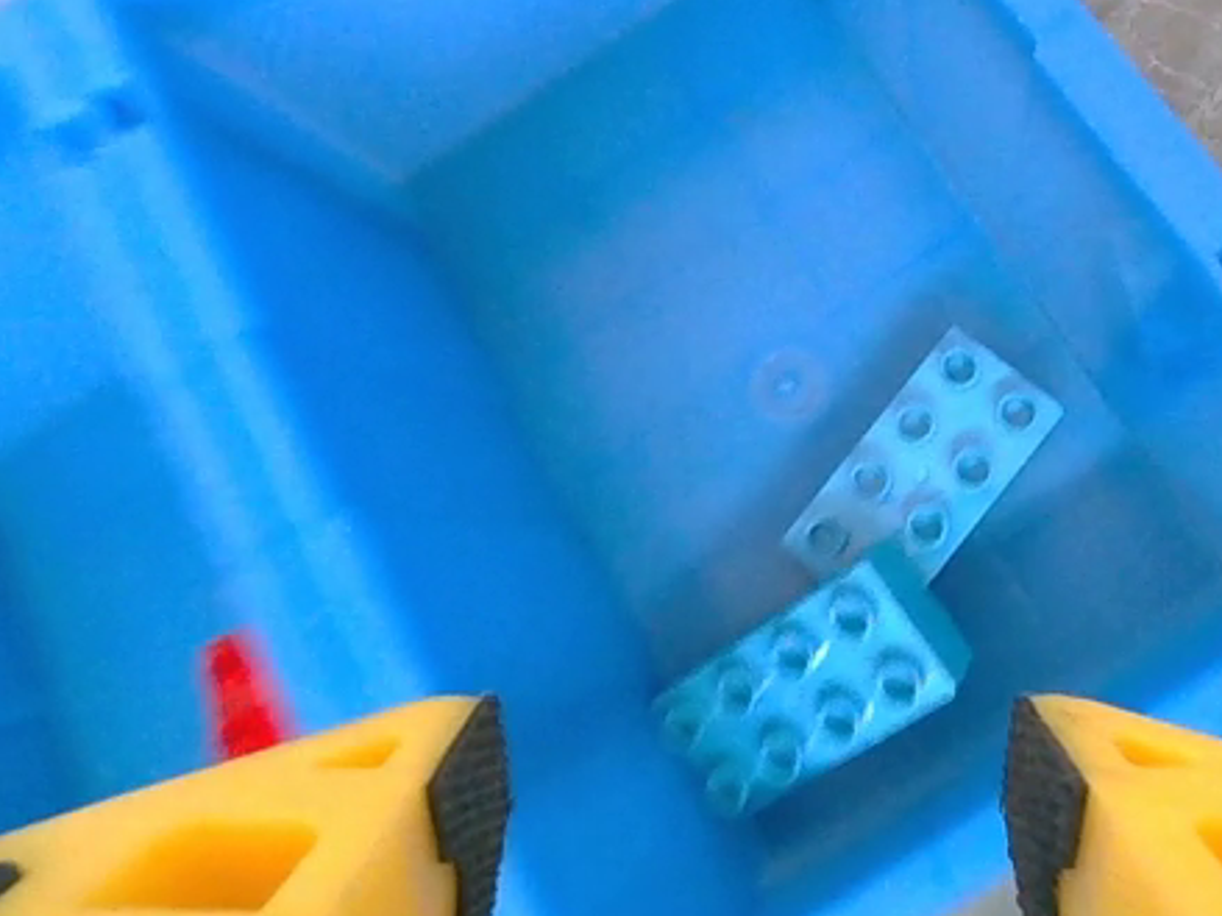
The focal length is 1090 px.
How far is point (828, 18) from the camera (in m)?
0.290
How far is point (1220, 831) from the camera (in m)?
0.069
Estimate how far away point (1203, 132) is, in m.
0.271
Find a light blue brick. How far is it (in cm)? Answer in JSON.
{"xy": [867, 652], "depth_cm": 22.3}
